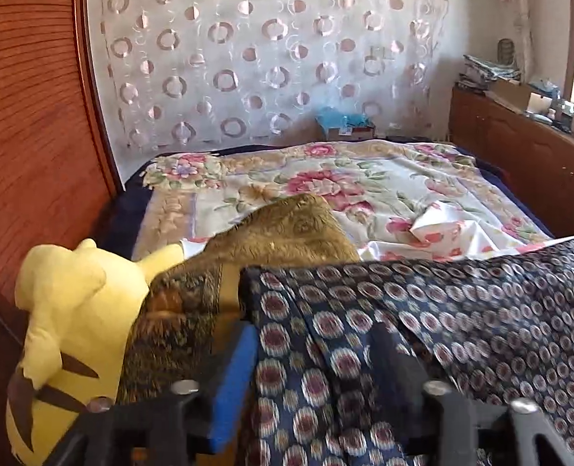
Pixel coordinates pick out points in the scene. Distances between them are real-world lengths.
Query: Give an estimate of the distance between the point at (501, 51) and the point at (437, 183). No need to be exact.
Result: Looks like 157 centimeters.
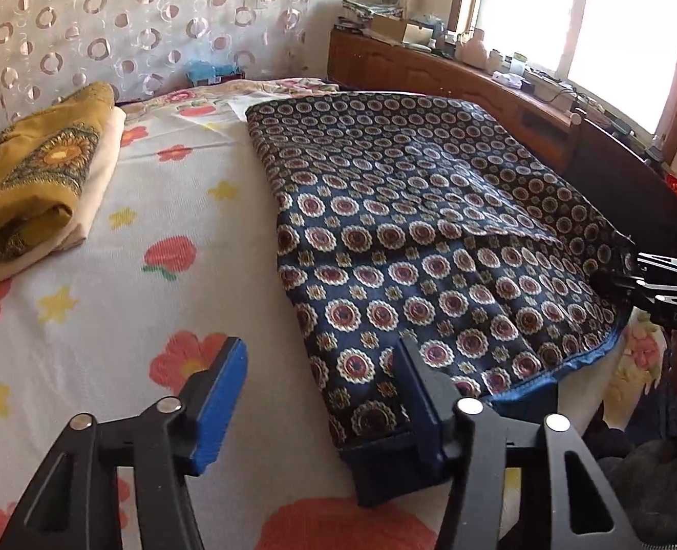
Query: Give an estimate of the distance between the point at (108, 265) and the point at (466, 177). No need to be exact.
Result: Looks like 27 centimeters.
